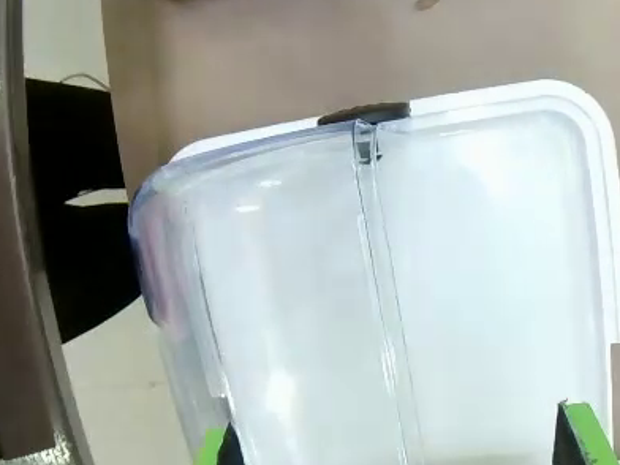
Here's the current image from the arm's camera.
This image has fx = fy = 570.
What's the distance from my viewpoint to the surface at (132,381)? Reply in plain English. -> The distance from the camera to the surface at (132,381) is 148.4 cm.
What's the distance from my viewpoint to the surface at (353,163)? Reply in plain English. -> The distance from the camera to the surface at (353,163) is 38.0 cm.
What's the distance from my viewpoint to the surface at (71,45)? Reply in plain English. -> The distance from the camera to the surface at (71,45) is 139.0 cm.
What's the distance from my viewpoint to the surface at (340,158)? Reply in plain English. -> The distance from the camera to the surface at (340,158) is 38.1 cm.
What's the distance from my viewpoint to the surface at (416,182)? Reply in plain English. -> The distance from the camera to the surface at (416,182) is 37.3 cm.
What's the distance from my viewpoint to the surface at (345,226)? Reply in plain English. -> The distance from the camera to the surface at (345,226) is 38.7 cm.
